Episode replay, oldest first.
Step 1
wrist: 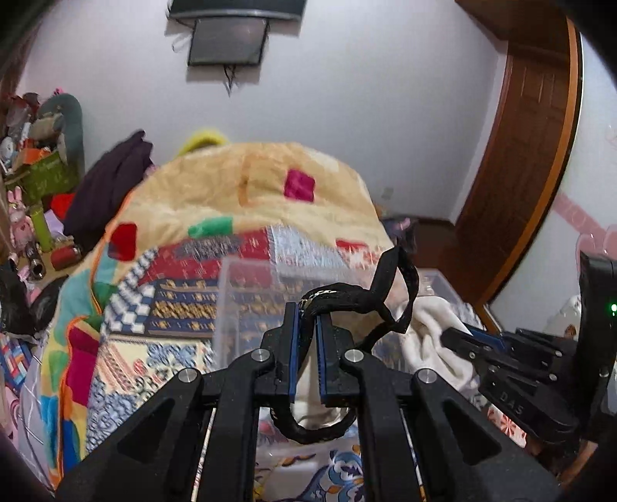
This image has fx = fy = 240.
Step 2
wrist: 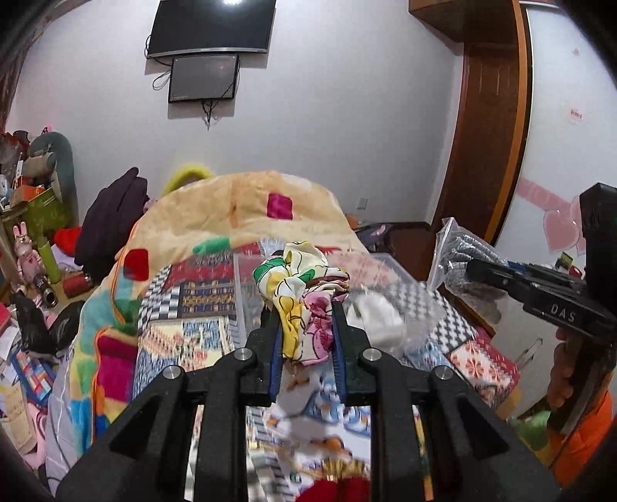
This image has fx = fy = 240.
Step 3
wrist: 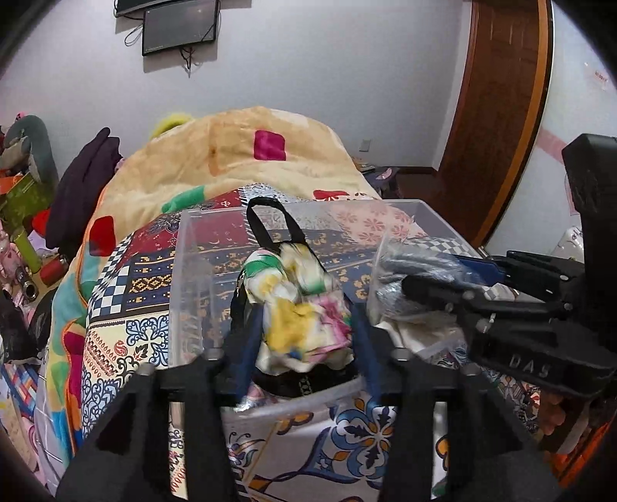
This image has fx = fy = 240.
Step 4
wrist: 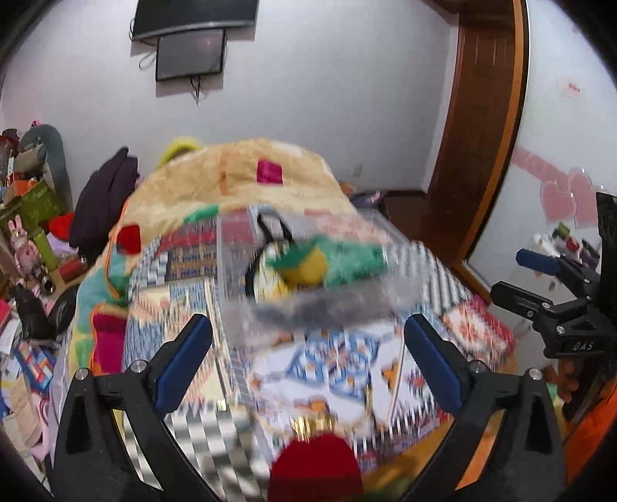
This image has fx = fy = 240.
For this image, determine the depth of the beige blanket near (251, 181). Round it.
68 cm
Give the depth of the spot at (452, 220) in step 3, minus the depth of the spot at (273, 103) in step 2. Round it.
24 cm
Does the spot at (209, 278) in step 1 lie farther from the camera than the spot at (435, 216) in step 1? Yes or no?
No
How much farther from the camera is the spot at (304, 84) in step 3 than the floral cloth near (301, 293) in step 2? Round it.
106 cm
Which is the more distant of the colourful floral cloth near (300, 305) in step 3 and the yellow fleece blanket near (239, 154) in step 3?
The yellow fleece blanket
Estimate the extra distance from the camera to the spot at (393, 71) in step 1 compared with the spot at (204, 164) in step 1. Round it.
57 cm
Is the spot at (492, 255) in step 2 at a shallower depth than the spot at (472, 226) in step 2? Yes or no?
Yes
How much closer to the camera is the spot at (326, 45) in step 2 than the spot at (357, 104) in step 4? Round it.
33 cm
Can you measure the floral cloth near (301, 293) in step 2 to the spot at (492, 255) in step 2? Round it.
18 cm
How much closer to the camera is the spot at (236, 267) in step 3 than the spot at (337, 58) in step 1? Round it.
80 cm
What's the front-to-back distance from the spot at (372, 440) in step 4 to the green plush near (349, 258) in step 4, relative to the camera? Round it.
8 cm
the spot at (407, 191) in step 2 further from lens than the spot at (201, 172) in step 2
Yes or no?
Yes
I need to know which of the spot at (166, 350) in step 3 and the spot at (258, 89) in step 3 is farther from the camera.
The spot at (258, 89) in step 3
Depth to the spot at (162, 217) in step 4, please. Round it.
55 cm
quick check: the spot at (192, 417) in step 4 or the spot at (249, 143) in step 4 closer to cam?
The spot at (192, 417) in step 4
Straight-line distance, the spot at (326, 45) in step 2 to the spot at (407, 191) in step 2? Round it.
141 cm
